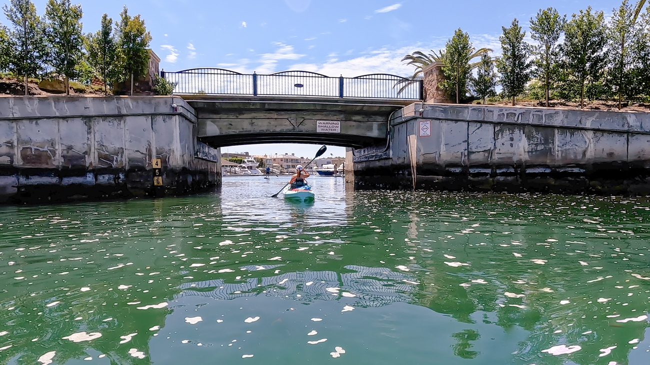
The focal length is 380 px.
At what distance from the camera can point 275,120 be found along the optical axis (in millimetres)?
21734

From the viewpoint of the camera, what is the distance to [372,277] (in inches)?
197

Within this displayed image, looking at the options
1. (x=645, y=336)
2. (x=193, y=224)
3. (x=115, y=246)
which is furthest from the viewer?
(x=193, y=224)

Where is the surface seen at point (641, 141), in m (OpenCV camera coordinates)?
(14.25, -1.85, 17.08)

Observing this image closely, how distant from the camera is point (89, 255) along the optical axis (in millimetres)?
6250

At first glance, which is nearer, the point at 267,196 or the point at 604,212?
the point at 604,212

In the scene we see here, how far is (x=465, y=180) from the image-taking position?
18.6 meters

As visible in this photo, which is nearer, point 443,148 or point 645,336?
point 645,336

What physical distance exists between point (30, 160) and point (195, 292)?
15.3 meters

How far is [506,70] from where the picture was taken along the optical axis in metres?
22.0

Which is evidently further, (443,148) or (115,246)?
(443,148)

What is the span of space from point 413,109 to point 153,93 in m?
15.0

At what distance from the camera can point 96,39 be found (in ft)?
67.1

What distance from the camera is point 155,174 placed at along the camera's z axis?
17078mm

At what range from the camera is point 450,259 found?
5.89 m

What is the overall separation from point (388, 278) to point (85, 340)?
3.35 m

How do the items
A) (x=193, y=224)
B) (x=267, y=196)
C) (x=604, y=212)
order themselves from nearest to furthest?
1. (x=193, y=224)
2. (x=604, y=212)
3. (x=267, y=196)

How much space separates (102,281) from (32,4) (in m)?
19.4

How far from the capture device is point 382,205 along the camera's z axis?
45.2ft

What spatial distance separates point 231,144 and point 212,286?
27.1 m

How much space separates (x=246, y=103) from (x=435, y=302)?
1774cm

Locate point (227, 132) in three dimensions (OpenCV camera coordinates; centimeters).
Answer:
(-555, -287, 2152)

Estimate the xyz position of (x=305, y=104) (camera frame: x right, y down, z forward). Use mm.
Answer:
(-1064, -4230, 20422)
